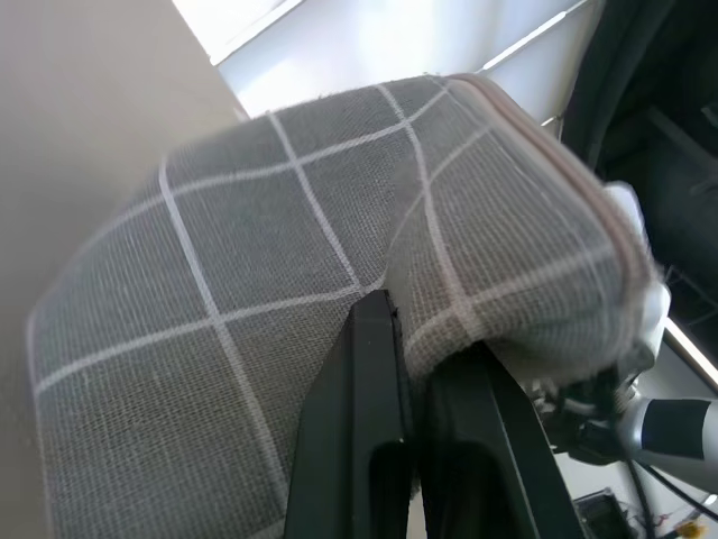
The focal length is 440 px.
Work out how far the plaid cloth at 258,292 is from pixel 497,258. Tell me briefly.
My estimate is 0.057 m.

Work out how far the plaid cloth at 258,292 is from the camera's viewpoint. Tell me briefly.
It's 0.103 m away.

If you measured straight from pixel 276,494 to pixel 70,481 with a ruler, what would you get? Tell me briefly.
Roughly 0.038 m.

Give me the depth of pixel 107,267. Tell me briefly.
0.107 m from the camera.

i need the depth for pixel 276,494
Tell me briefly.
0.078 m, roughly.

Depth reading at pixel 139,504? Tell me briefly.
Looks like 0.077 m.

